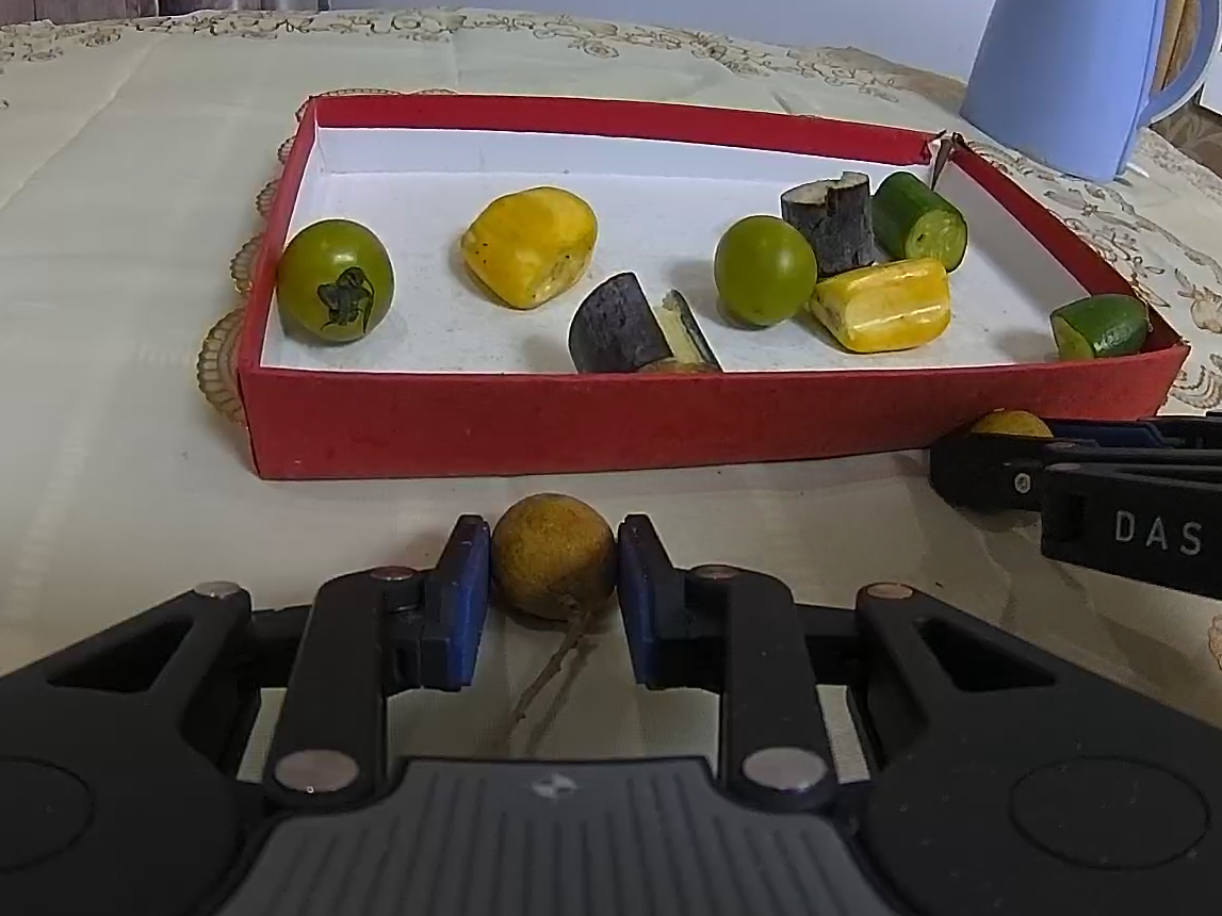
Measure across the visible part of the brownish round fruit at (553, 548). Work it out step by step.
Physical size: about 2.5 cm
Endpoints: (553, 493), (553, 623)
Apparent size = 623 - 493 = 130 px
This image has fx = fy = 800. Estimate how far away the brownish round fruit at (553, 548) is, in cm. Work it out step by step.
Distance from the camera = focal length * physical size / apparent size = 800 * 2.5 / 130 = 15.4 cm
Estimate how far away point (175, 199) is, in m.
0.30
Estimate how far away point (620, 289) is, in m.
0.20
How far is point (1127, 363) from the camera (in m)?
0.22
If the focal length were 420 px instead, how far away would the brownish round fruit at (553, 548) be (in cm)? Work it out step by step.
Distance from the camera = focal length * physical size / apparent size = 420 * 2.5 / 130 = 8.1 cm
